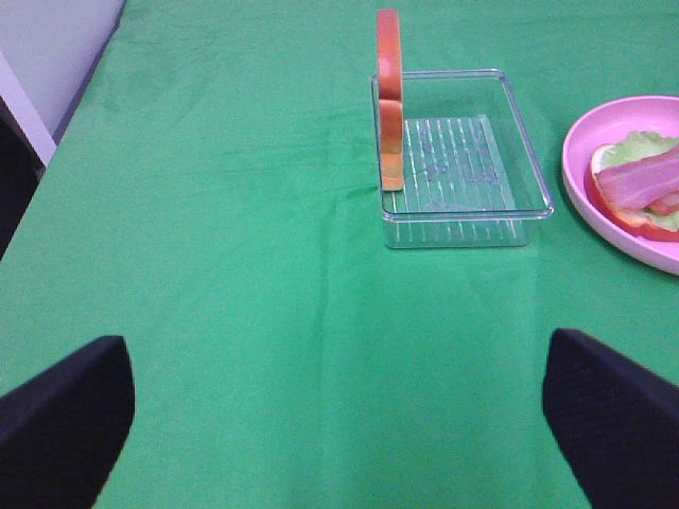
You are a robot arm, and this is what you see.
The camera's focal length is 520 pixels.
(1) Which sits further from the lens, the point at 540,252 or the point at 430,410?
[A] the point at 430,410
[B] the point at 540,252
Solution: [B] the point at 540,252
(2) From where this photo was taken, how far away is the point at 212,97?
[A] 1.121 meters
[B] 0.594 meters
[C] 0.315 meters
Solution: [B] 0.594 meters
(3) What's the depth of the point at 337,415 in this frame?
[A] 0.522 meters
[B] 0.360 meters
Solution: [B] 0.360 meters
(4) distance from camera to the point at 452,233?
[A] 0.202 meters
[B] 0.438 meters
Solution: [B] 0.438 meters
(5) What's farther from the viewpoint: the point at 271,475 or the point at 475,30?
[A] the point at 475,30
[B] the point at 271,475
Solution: [A] the point at 475,30
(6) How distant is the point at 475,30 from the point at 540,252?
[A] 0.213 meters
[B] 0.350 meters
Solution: [B] 0.350 meters
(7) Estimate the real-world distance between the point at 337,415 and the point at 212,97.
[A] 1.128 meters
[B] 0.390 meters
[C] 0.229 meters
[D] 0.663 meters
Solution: [B] 0.390 meters
